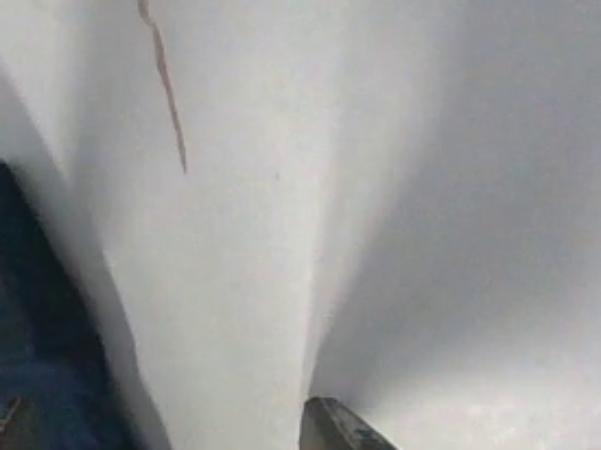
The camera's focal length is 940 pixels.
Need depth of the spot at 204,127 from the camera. 13.3 cm
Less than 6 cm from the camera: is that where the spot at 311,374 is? no
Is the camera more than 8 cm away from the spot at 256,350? yes
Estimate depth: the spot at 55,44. 13.6 cm
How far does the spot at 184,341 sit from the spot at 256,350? 1.3 cm
